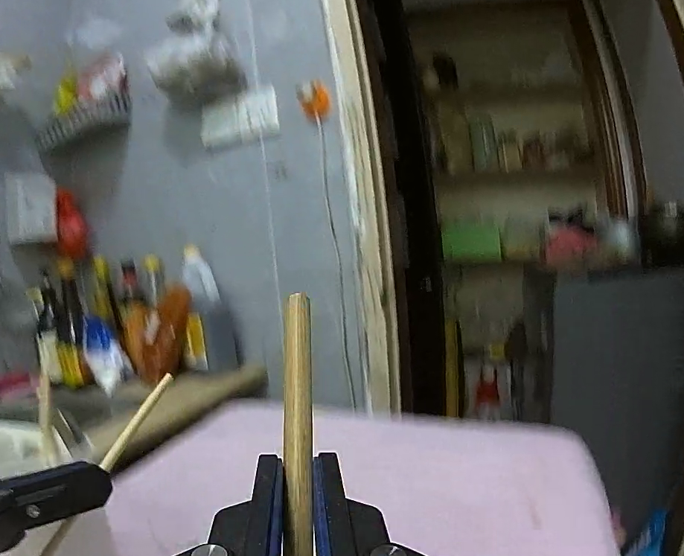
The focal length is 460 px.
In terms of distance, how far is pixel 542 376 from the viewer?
46.82 inches

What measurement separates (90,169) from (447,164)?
4.860ft

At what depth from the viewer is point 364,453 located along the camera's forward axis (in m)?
0.46

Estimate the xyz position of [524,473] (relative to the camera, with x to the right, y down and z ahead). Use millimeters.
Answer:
(180, 179, 387)

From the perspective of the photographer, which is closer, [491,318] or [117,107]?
[117,107]

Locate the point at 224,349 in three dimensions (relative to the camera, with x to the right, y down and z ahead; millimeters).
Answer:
(-225, 135, 850)

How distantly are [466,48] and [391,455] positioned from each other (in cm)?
205.4

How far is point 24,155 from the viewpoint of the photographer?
0.91 m

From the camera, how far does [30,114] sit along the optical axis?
36.18 inches

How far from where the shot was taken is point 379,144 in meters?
0.85

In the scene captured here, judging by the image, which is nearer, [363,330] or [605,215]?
[363,330]

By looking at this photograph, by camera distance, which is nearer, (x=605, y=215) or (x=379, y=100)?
(x=379, y=100)

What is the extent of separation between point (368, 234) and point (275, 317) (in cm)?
24.3

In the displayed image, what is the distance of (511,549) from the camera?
273 mm

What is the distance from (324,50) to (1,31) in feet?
2.77

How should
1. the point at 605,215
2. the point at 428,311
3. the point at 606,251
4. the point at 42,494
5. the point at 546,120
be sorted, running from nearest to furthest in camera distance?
the point at 42,494, the point at 606,251, the point at 428,311, the point at 605,215, the point at 546,120

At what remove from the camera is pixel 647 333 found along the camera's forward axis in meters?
0.97

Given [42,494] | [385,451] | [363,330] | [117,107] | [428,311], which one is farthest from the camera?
[428,311]

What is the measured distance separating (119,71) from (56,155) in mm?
283

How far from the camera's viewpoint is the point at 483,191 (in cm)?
200.6

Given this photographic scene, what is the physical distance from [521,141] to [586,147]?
0.31m

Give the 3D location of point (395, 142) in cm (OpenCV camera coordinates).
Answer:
(19.5, -48.3, 157.8)

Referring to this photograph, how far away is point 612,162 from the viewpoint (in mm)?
1654
